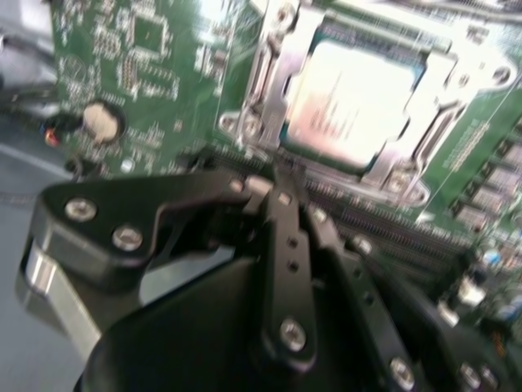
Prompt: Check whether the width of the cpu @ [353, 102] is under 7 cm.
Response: Yes.

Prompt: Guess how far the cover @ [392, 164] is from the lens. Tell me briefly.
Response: Maybe 13.7 cm.

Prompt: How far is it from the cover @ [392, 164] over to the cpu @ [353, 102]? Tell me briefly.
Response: Straight line: 3.2 cm.

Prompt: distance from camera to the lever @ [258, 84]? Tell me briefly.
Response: Approximately 13.5 cm.

